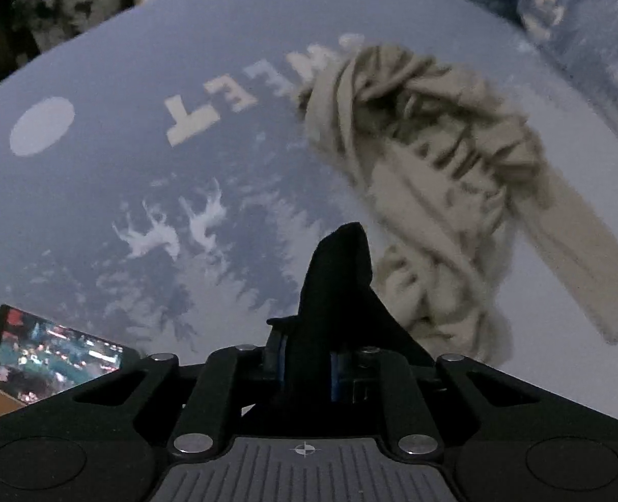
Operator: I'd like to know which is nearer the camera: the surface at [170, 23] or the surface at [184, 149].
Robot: the surface at [184, 149]
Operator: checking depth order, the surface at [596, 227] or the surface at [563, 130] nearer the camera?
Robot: the surface at [596, 227]
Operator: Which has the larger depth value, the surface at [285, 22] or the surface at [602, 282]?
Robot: the surface at [285, 22]
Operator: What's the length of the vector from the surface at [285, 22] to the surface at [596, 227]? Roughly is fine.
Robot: around 48 cm
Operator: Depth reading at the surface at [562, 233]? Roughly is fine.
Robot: around 33 cm
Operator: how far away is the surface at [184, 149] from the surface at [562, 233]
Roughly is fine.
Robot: around 40 cm
